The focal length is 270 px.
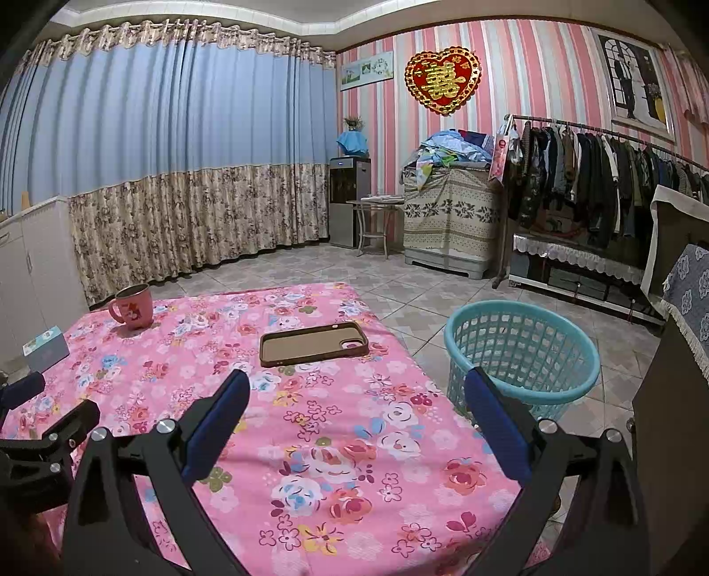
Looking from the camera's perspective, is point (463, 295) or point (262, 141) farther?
point (262, 141)

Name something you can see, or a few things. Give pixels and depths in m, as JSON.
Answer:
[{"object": "teal basket", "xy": [523, 355], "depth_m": 0.432}, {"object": "brown phone case", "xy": [313, 344], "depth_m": 0.376}, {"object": "pink floral cloth", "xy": [310, 443], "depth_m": 0.215}]

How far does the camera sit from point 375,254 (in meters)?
2.71

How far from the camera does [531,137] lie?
139.1 cm

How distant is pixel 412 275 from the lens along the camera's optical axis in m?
2.12

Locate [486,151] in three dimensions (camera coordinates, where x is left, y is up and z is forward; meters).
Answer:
(-1.030, 1.093, 1.766)

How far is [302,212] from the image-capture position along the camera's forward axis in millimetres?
2964

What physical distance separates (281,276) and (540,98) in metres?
2.74

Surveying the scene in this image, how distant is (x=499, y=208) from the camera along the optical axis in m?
1.88

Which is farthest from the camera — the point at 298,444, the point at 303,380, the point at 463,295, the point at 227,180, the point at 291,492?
the point at 227,180

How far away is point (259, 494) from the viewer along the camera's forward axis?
162 millimetres

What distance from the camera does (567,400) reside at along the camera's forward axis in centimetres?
21.2

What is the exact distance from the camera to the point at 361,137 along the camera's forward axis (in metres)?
2.72

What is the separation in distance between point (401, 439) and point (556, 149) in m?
1.99

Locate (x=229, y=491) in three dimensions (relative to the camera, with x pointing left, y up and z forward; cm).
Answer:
(10.1, -16.2, 15.9)

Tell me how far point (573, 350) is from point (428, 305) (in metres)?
1.28

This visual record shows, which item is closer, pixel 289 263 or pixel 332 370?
pixel 332 370

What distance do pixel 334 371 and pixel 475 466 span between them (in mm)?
196
